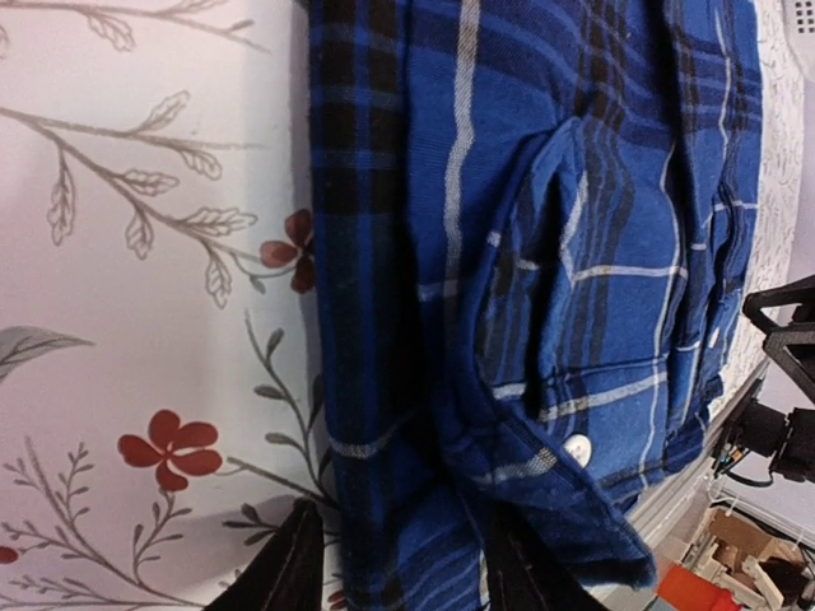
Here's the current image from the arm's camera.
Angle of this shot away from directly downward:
38 degrees
